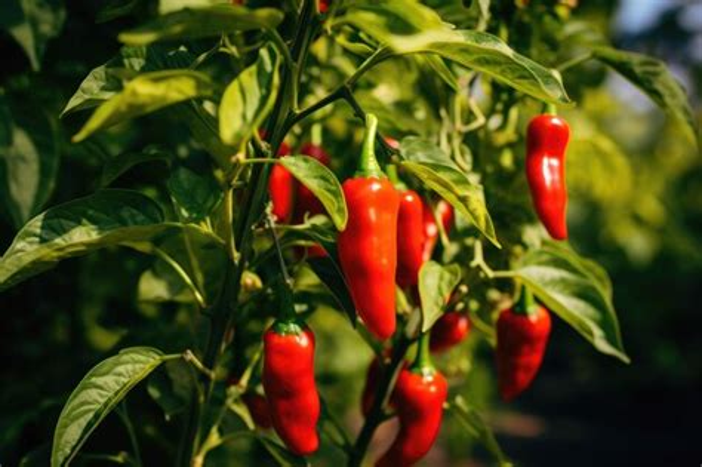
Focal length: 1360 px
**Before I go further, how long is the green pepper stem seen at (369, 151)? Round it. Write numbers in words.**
three centimetres

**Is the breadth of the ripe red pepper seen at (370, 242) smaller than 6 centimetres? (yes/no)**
yes

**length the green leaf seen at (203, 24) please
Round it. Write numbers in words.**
six centimetres

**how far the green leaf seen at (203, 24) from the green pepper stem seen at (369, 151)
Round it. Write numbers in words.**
twelve centimetres

